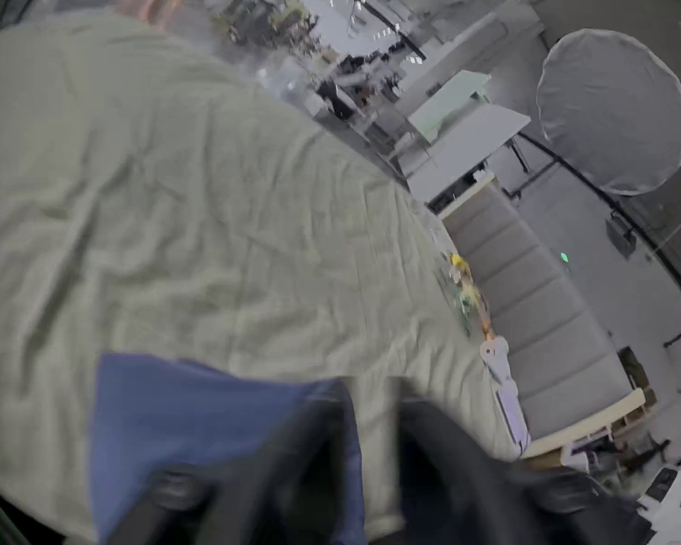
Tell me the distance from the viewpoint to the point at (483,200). 1.078 m.
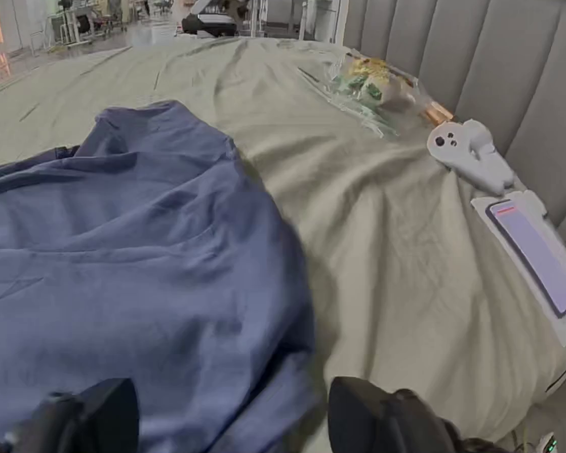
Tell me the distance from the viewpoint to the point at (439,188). 0.326 m.
